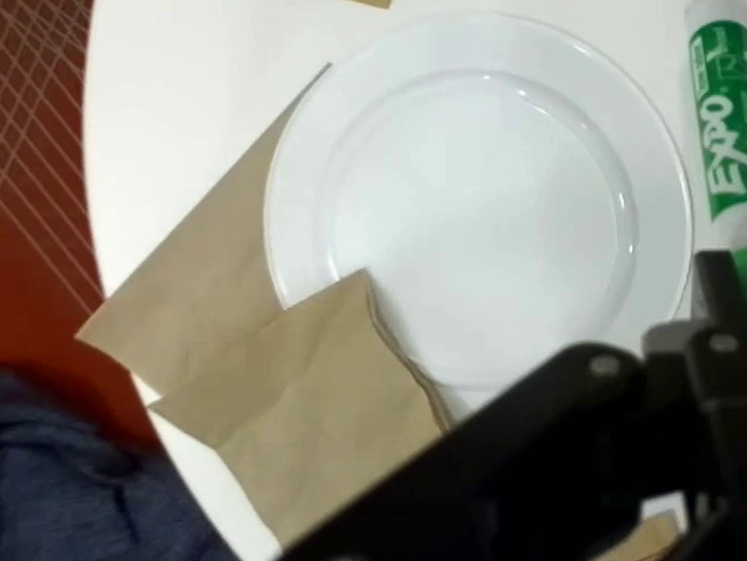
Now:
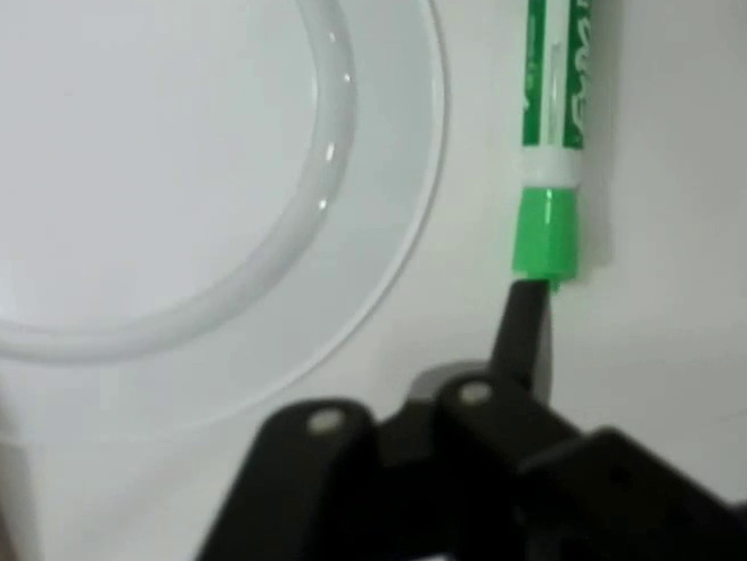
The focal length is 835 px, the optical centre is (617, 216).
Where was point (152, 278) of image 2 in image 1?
[540, 333]
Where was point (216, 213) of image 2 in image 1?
[567, 287]
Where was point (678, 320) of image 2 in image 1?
out of view
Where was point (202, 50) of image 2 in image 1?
[535, 192]
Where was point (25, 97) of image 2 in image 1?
[443, 244]
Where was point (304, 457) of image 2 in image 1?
on the gripper
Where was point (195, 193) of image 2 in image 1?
[552, 278]
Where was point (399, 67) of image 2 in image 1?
[653, 172]
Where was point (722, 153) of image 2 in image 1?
out of view
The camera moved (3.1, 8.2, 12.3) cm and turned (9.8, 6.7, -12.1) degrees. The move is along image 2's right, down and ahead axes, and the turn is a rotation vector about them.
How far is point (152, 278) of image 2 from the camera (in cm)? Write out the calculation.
Match in image 1: (540, 333)
Lens distortion: small
With the camera's turn undone = (540, 333) rotated by (-9.8, -6.7, 12.1) degrees = (396, 456)
Shift in x = 396 − 152 = 244 px
Pixels from centre = 396 − 617 = -221 px
Depth = (focal length × move right − pixels from centre × move ahead) ÷ shift = (835 × 3.1 − (-221) × 12.3) ÷ 244 = (2588.5 − (-2718.3)) ÷ 244 = 5306.8 ÷ 244 = 21.7 cm
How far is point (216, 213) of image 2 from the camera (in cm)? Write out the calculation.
Match in image 1: (567, 287)
Lens distortion: small
With the camera's turn undone = (567, 287) rotated by (-9.8, -6.7, 12.1) degrees = (435, 412)
Shift in x = 435 − 216 = 219 px
Pixels from centre = 435 − 617 = -182 px
Depth = (focal length × move right − pixels from centre × move ahead) ÷ shift = (835 × 3.1 − (-182) × 12.3) ÷ 219 = (2588.5 − (-2238.6)) ÷ 219 = 4827.1 ÷ 219 = 22.0 cm
